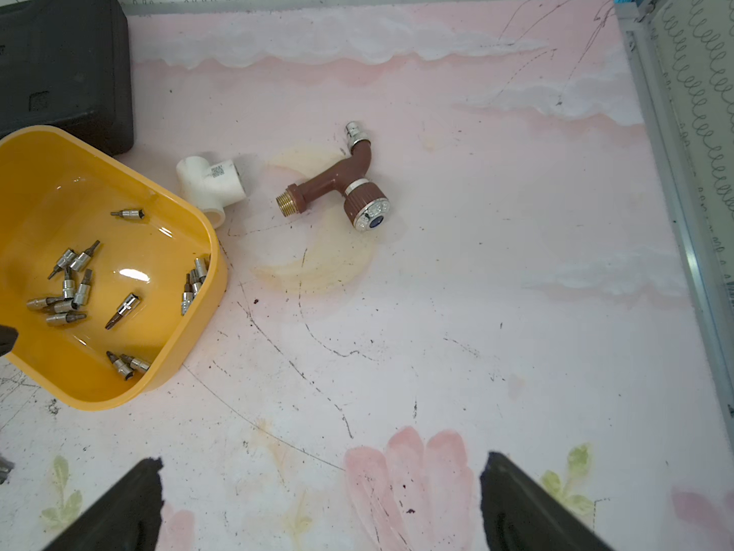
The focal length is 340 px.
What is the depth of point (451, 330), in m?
0.305
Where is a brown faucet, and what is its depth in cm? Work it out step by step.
Position in the image: (344, 177)
Edge pixels: (323, 172), (378, 225)
Span in pixels = sqrt((378 - 323)^2 + (225 - 172)^2) = 76 px
Actual span ≈ 7.1 cm
Distance from the camera = focal length * actual span / span in pixels = 340 * 7.1 / 76 = 31.8 cm
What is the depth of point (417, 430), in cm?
28.5
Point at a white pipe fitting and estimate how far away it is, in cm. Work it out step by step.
Position in the image: (212, 190)
Edge pixels: (185, 158), (232, 203)
Span in pixels = sqrt((232 - 185)^2 + (203 - 158)^2) = 65 px
Actual span ≈ 6.0 cm
Distance from the camera = focal length * actual span / span in pixels = 340 * 6.0 / 65 = 31.4 cm
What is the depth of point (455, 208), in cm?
33.5
